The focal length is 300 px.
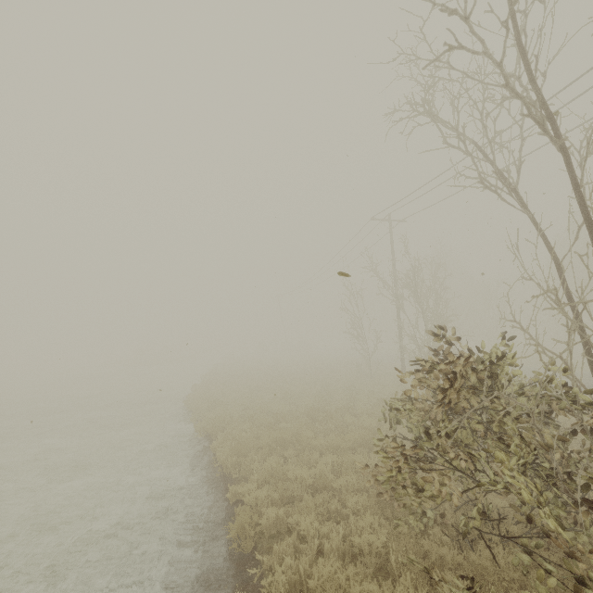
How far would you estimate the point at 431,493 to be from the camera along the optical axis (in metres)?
4.41

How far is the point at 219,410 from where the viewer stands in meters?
14.3

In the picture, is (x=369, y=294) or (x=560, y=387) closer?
(x=560, y=387)

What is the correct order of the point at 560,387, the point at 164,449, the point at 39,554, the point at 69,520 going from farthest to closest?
the point at 164,449, the point at 69,520, the point at 39,554, the point at 560,387

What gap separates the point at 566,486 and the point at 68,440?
17.0m

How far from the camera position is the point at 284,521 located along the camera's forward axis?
6.00m

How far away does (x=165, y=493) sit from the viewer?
317 inches

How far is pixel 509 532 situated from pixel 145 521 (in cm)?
739

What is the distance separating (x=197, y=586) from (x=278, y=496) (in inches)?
88.2

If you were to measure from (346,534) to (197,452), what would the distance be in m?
6.72

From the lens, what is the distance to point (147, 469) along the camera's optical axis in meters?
9.75

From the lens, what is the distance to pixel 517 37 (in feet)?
15.9

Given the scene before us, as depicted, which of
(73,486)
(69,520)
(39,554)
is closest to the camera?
(39,554)

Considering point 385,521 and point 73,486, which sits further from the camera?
point 73,486

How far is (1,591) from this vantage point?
5.34 m

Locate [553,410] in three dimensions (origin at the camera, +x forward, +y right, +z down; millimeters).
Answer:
(4398, 3814, 1684)

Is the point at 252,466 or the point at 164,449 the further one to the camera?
the point at 164,449

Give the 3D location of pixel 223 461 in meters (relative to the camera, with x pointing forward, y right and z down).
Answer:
(8.84, -2.17, 4.93)

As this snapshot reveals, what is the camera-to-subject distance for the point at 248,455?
939 cm

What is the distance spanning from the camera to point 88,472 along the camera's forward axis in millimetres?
9984

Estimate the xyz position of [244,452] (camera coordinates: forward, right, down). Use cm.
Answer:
(900, -159, 474)
